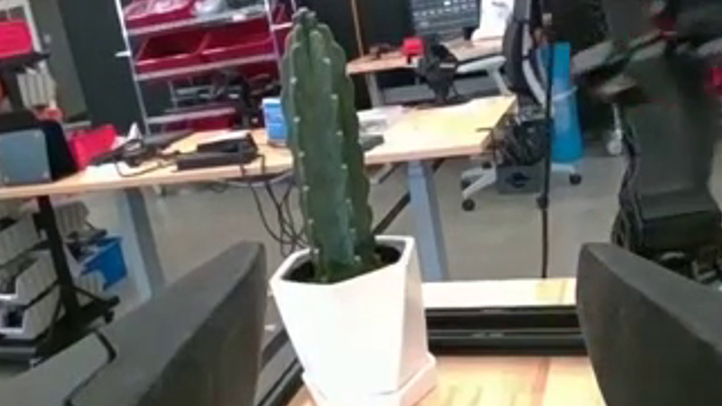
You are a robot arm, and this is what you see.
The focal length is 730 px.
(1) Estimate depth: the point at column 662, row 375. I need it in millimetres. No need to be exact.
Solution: 84 millimetres
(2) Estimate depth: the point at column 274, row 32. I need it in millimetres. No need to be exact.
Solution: 4791 millimetres
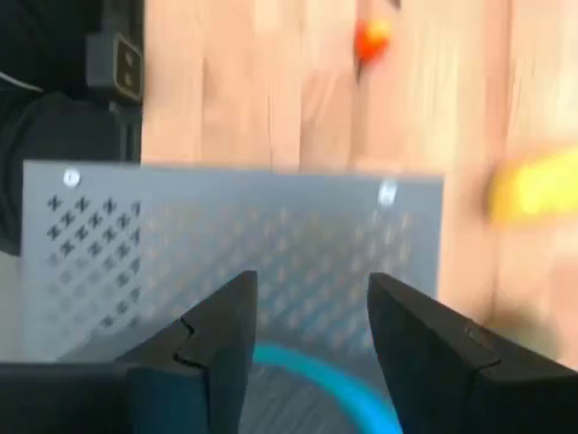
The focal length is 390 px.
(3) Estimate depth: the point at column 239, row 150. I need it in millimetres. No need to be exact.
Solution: 364 millimetres
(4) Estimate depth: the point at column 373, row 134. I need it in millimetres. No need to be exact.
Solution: 358 millimetres
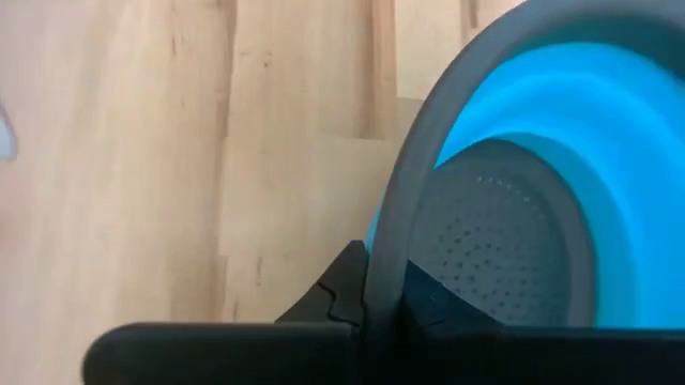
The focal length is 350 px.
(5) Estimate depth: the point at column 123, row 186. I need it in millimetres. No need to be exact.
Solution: 170 millimetres
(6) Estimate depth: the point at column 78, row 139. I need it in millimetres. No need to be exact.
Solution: 171 millimetres
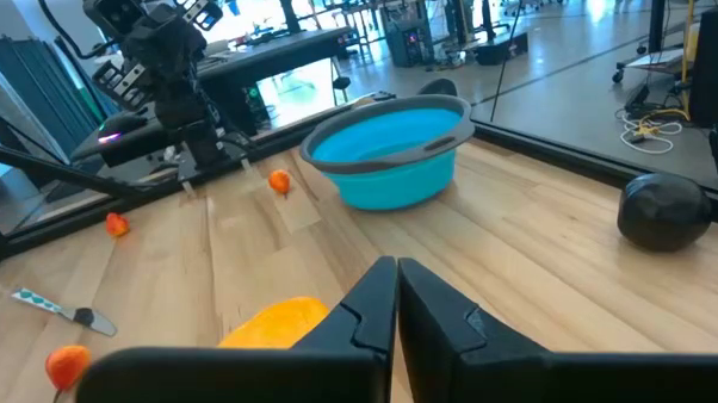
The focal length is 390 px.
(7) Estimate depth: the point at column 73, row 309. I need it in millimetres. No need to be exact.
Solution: 434 millimetres
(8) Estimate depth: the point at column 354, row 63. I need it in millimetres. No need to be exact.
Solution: 5406 millimetres
